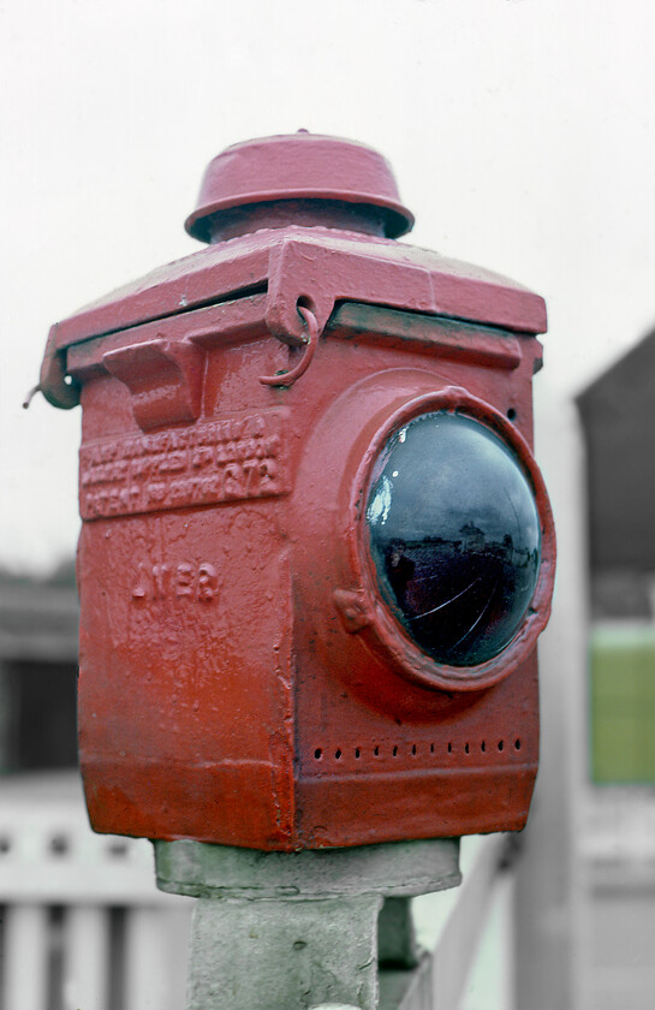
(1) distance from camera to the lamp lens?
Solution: I'd estimate 90.0cm.
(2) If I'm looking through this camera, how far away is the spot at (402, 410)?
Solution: 90.2cm or so.
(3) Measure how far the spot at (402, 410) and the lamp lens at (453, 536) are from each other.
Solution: Around 7.2cm.
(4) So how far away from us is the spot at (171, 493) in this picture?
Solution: Roughly 96.1cm from the viewpoint.
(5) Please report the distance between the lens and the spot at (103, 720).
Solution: 100.0cm from the camera.
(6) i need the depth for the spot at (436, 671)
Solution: Roughly 90.4cm.
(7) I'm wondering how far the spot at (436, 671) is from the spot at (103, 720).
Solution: Around 21.4cm.
